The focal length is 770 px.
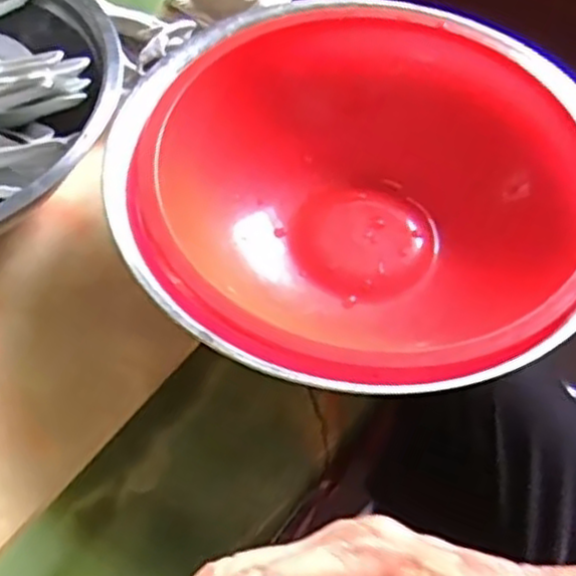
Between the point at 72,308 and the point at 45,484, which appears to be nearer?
the point at 45,484

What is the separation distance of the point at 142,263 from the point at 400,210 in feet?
0.593

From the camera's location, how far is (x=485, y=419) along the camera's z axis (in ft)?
1.469

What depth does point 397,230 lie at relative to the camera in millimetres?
478

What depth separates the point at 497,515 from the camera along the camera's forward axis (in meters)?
0.440

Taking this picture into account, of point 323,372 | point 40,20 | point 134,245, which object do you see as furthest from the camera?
point 40,20

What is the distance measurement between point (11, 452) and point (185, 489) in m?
0.091

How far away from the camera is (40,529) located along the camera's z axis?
383 millimetres

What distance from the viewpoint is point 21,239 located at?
47.4 centimetres

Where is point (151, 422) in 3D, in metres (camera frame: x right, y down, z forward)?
(-0.070, 0.070, 0.406)

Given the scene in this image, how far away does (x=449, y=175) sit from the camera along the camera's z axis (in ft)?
1.555

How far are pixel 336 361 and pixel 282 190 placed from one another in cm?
16.5

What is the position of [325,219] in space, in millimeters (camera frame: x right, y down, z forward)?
(23, -43, 480)

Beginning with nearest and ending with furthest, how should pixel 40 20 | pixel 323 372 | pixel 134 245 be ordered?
1. pixel 323 372
2. pixel 134 245
3. pixel 40 20

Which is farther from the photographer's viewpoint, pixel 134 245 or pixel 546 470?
pixel 546 470

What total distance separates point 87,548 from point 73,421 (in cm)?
6.7

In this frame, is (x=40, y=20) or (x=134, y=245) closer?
(x=134, y=245)

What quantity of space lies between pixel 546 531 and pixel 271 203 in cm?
25.6

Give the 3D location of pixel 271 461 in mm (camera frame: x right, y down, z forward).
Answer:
(-8, 91, 406)

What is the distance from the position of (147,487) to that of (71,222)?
0.175 m

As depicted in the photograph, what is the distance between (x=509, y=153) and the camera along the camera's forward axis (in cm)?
45.7

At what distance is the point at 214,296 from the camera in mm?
368

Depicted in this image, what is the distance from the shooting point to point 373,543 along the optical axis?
23.0 centimetres
